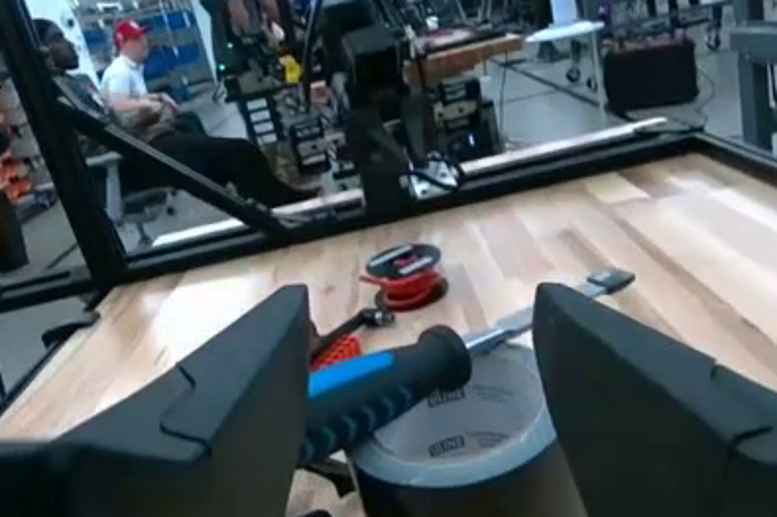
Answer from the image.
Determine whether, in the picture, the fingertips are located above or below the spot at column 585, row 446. above
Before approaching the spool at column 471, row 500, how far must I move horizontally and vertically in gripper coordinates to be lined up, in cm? right 3.1, then down 13.2
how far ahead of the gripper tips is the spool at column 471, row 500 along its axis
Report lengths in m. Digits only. 0.092
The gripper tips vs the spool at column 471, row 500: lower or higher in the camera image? higher
